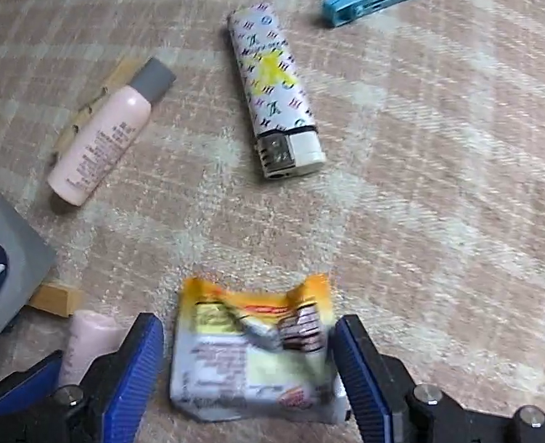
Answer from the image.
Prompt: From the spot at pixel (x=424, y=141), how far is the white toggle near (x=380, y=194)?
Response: I can't find the white toggle in this picture.

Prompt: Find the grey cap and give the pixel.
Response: (x=153, y=79)

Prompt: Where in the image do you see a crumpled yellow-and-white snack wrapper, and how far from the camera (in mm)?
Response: (x=256, y=355), 127mm

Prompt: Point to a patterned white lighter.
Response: (x=274, y=95)

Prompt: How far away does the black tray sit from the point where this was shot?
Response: I can't spot any black tray.

